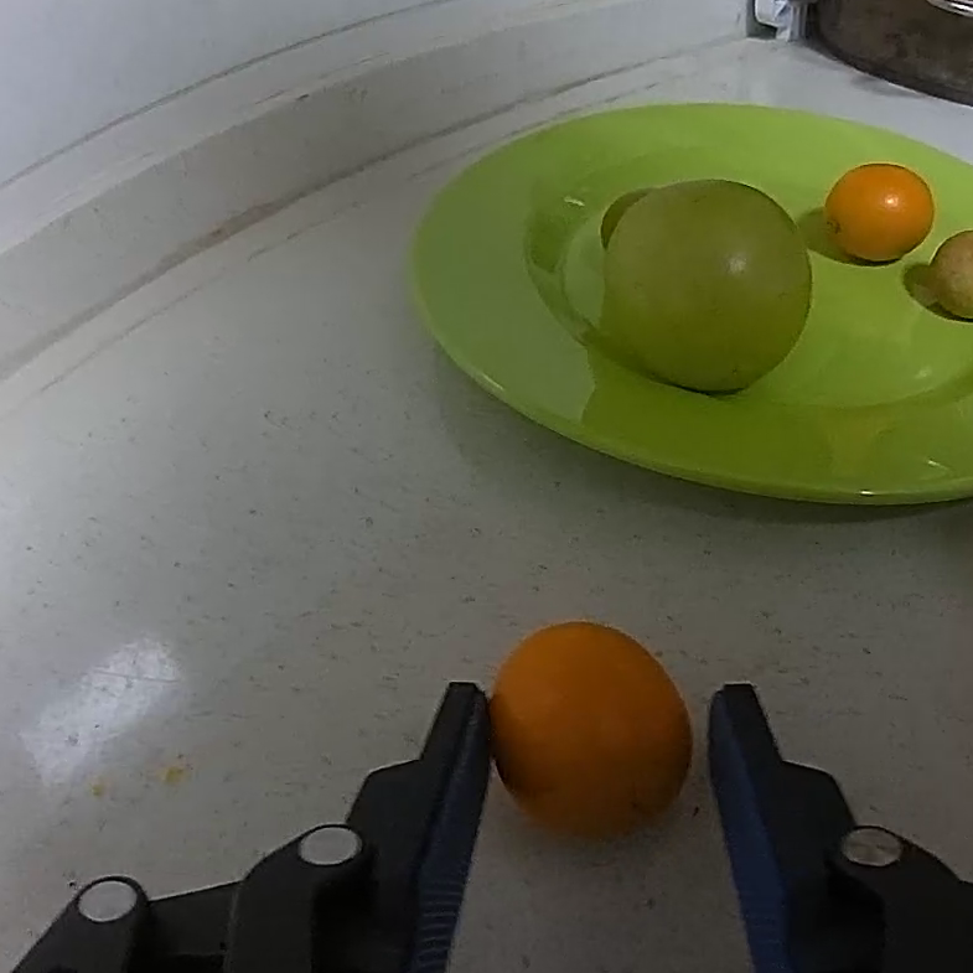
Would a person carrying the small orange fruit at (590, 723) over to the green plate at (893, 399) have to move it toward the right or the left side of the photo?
right
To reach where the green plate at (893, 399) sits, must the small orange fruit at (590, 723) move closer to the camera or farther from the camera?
farther
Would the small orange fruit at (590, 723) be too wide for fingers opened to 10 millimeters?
yes
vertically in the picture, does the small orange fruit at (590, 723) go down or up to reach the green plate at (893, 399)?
up
